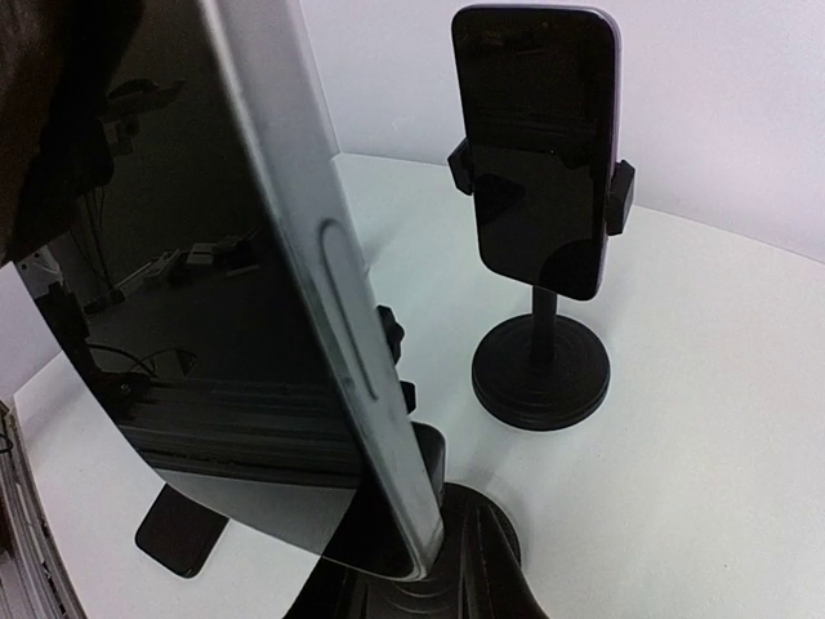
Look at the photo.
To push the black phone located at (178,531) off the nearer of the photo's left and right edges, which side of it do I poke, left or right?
Right

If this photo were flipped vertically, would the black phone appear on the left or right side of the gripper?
Left

